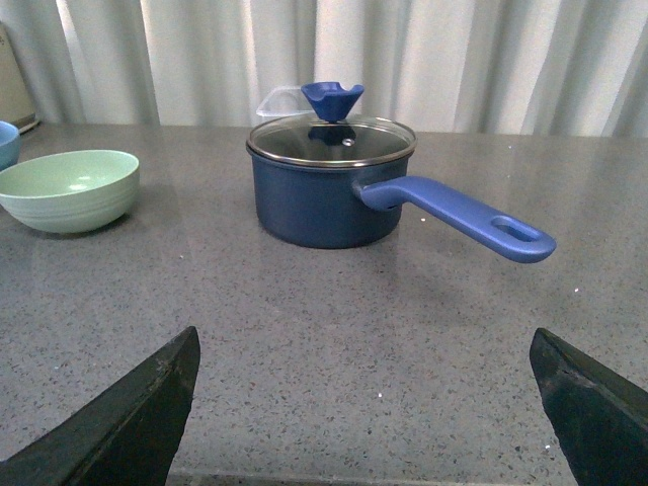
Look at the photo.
- Compute the offset of the long blue handle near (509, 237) from the fingertips (where they meet when closed) in the camera frame, x right, y down, z forward, in inches.
= (3.8, -1.1, 4.9)
